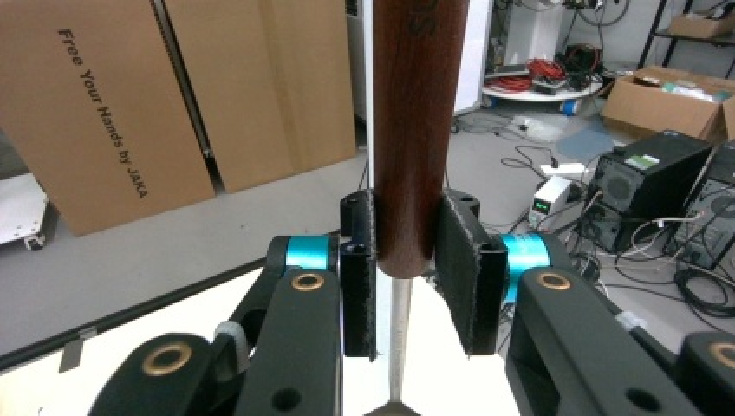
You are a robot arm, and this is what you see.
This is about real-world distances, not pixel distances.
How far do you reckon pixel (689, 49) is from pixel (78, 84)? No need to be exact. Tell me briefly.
distance from pixel (689, 49) to pixel (78, 84) is roughly 3.3m
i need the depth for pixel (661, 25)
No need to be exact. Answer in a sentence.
The distance between the camera and pixel (661, 25) comes out to 2.4m.
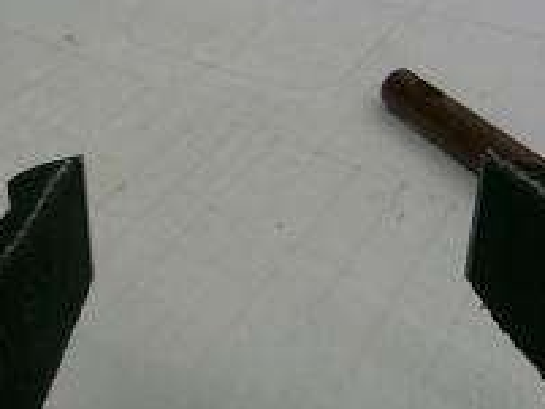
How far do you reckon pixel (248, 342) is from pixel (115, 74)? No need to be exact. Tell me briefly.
distance from pixel (248, 342) to pixel (115, 74) is roughly 0.2m
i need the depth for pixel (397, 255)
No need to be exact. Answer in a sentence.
The distance between the camera and pixel (397, 255) comes out to 0.2m.
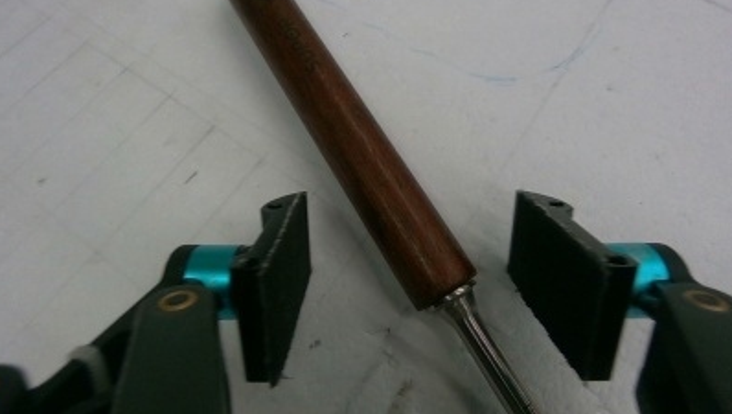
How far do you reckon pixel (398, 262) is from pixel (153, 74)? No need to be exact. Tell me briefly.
distance from pixel (398, 262) to pixel (153, 74) is roughly 0.1m
